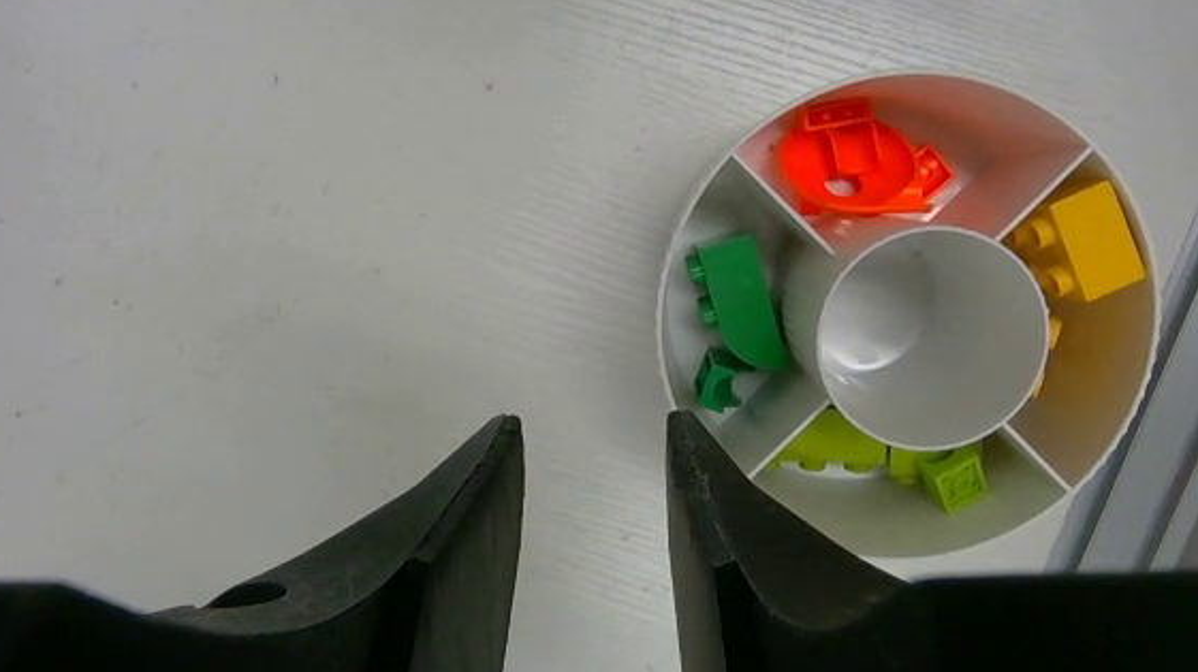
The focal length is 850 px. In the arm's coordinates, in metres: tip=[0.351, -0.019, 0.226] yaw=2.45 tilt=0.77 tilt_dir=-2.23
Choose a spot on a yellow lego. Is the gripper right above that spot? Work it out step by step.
Yellow lego: at (1077, 242)
Where the gripper would land: (630, 318)
Offset right in the image ≈ 0.135 m
Offset up in the image ≈ 0.031 m
Image right, in the arm's axes = (cos(yaw), sin(yaw)) = (cos(2.45), sin(2.45)) = (-0.770, 0.638)
Image up, in the arm's axes = (-sin(yaw), cos(yaw)) = (-0.638, -0.770)
Move = offset right × image right + offset up × image up = 0.135 × (-0.770, 0.638) + 0.031 × (-0.638, -0.770) = (-0.124, 0.062) m
Target = tip + move = (0.351, -0.019) + (-0.124, 0.062) = (0.227, 0.043) m
Length of the move = √((-0.124)² + 0.062²) = 0.139 m
Lined up (within 0.02 m)? 0.139 ≥ 0.02, so no
